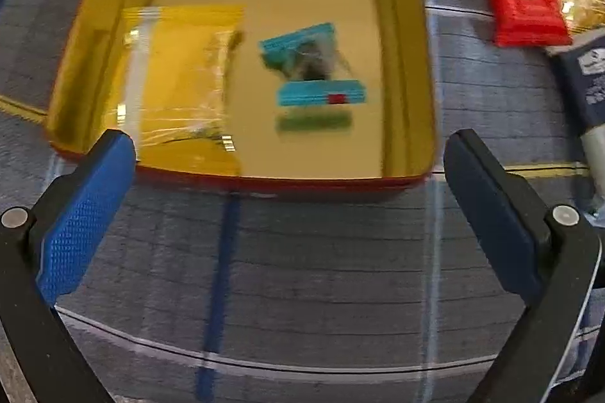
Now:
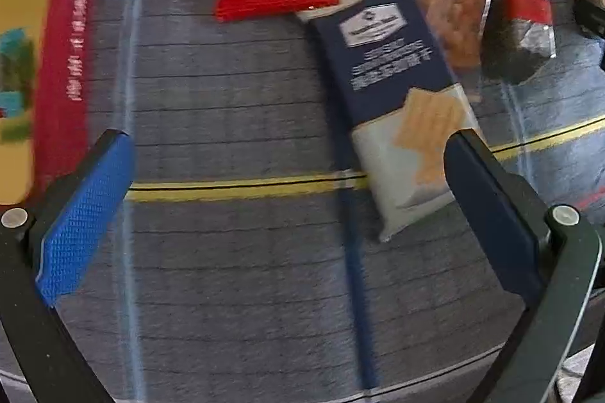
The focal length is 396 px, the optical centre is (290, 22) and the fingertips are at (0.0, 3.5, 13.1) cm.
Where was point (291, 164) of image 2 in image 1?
[548, 155]
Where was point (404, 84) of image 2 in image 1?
out of view
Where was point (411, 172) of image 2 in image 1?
out of view
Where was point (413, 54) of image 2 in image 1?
out of view
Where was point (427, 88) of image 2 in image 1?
out of view
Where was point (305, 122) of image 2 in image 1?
[554, 125]
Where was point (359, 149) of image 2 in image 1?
[587, 147]
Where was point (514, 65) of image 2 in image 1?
out of view
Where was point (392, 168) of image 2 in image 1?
out of view
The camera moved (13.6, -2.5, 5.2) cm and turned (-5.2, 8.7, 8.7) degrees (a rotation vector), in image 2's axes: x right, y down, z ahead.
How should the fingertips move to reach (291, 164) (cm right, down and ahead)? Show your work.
Match in image 1: (548, 155)
Lens distortion: too large to triangulate
Depth by eye ≈ 17.3 cm
Right of the camera ≈ 0.1 cm
Down from the camera ≈ 6.5 cm
Offset = (right, down, depth) − fingertips = (0.1, 6.5, 17.3) − (0.0, 3.5, 13.1) = (0.1, 3.0, 4.2) cm
Between the fingers? no
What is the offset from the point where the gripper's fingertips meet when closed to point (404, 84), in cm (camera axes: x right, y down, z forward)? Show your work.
Match in image 1: out of view, so can't triangulate
Depth by eye ≈ 17.3 cm
Right of the camera ≈ 5.2 cm
Down from the camera ≈ 2.8 cm
Offset = (right, down, depth) − fingertips = (5.2, 2.8, 17.3) − (0.0, 3.5, 13.1) = (5.2, -0.7, 4.2) cm
Between the fingers? no
